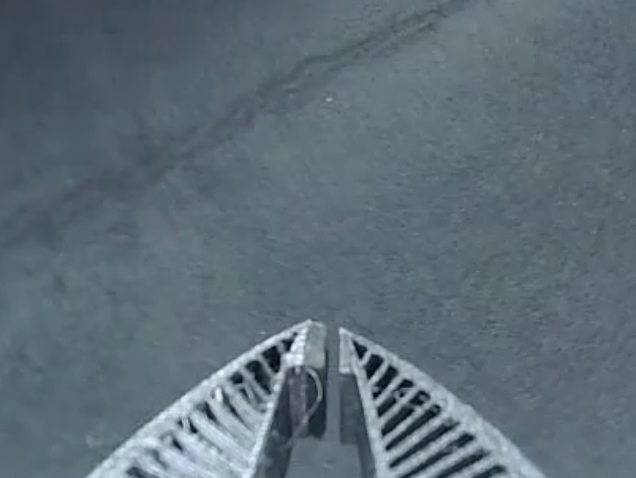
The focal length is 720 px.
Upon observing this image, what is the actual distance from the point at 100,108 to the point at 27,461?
149mm

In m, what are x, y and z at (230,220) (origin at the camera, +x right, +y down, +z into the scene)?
(-0.036, -0.007, 0.296)

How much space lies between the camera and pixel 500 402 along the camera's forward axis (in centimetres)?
26.3

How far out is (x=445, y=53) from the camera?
1.095ft

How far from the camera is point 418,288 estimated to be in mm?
283

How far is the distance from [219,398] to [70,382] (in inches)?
6.91

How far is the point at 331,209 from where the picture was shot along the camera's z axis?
298 mm

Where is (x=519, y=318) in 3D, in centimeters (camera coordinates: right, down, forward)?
(7.8, 3.1, 27.7)

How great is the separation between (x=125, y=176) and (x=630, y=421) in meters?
0.220

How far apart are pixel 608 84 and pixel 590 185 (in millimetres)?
56

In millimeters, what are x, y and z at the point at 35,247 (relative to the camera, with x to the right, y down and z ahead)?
(-111, 3, 290)

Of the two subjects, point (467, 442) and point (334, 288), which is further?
point (334, 288)

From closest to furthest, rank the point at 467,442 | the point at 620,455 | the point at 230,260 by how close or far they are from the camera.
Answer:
1. the point at 467,442
2. the point at 620,455
3. the point at 230,260

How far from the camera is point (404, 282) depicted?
0.284 meters

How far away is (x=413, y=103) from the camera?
1.054ft

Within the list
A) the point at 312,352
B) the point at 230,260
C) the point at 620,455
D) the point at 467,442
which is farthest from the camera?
the point at 230,260

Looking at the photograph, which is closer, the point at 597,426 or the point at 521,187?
the point at 597,426

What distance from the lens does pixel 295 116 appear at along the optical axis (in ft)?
1.046

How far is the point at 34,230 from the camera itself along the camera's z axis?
293mm

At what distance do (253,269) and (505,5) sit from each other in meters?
0.181

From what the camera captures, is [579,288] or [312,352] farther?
[579,288]

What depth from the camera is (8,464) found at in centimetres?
25.5

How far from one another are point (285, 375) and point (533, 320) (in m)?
0.180
